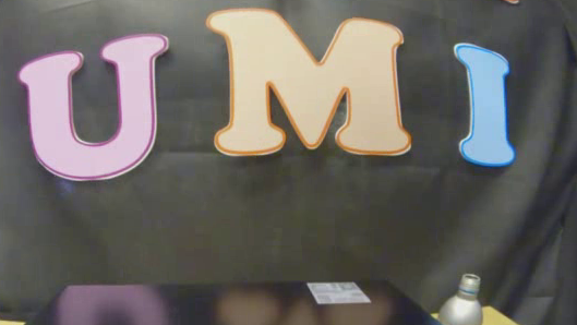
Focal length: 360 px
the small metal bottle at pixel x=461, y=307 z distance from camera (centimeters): 38
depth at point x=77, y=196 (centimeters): 58
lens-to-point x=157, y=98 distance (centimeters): 59
